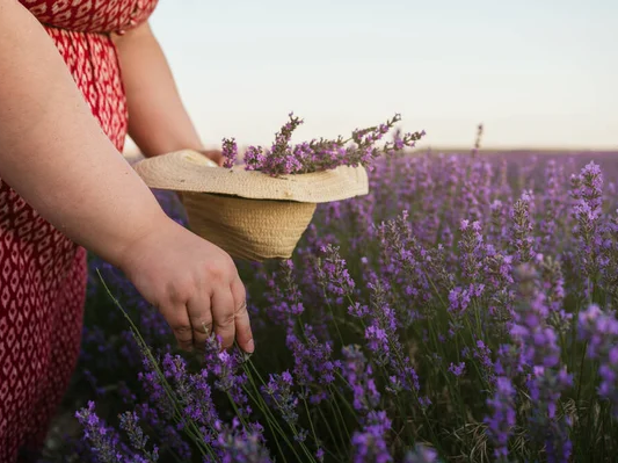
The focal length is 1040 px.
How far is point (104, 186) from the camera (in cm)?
112.9
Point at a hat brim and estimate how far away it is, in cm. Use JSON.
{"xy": [249, 180], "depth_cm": 128.8}
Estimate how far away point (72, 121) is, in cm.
112.3
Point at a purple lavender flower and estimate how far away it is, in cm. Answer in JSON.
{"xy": [613, 366], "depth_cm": 87.1}
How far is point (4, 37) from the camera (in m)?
1.089
